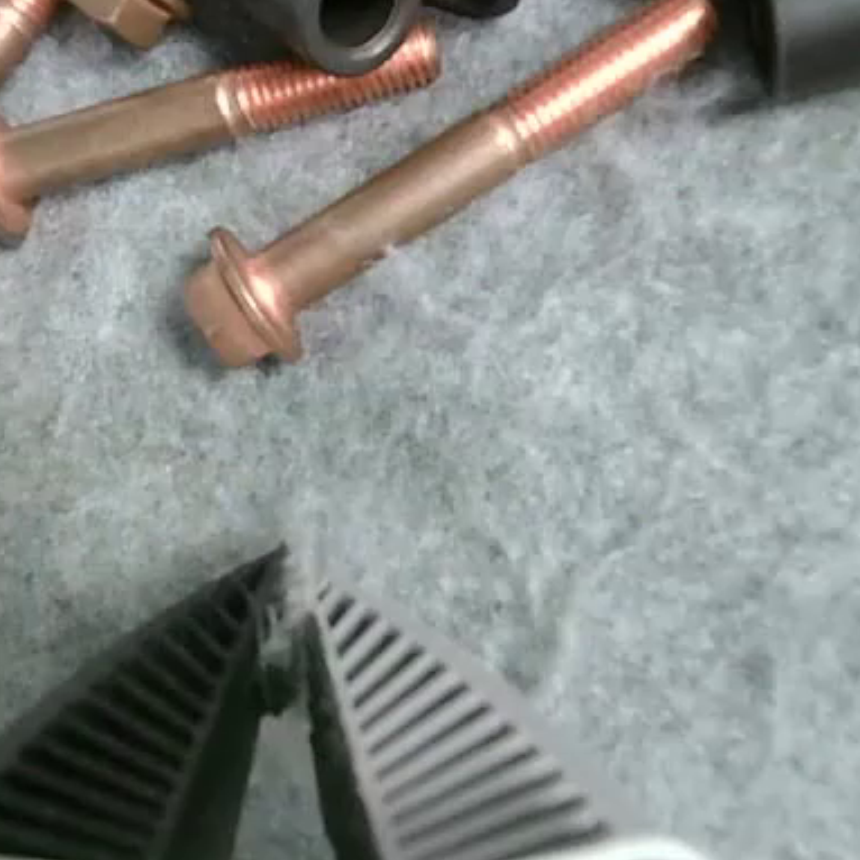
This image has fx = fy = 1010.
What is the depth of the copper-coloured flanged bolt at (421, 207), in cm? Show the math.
Physical span ~ 6.2 cm
Opposite edges: (199, 325), (646, 89)
Span in pixels = sqrt((646 - 199)**2 + (325 - 89)**2) = 505 px
Distance = focal length * physical span / span in pixels = 1010 * 6.2 / 505 = 12.4 cm
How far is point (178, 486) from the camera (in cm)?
13.9
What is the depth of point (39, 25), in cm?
14.4
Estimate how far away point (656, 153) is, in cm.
12.3
